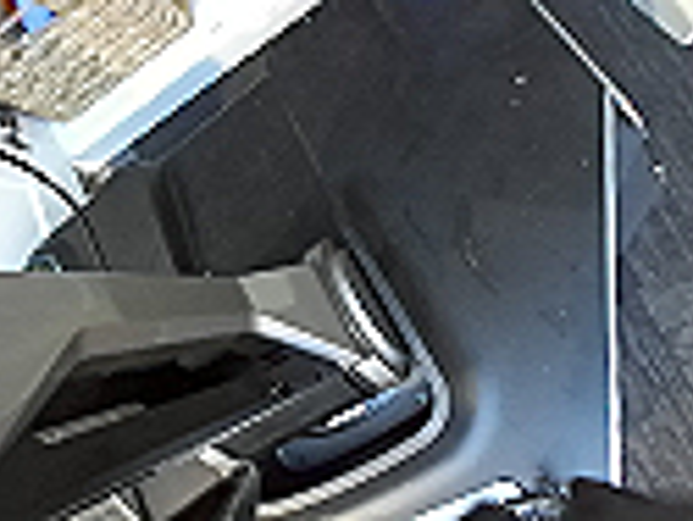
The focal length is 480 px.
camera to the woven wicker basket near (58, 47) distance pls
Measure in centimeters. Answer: 68.0 cm.
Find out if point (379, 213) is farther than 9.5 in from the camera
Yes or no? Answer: Yes.
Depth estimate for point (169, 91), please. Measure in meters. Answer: 0.813 m.
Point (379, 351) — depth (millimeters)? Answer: 343 mm.
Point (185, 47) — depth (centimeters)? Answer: 78.0 cm.
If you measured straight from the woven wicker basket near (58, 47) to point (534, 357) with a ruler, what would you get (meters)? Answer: 0.741 m.
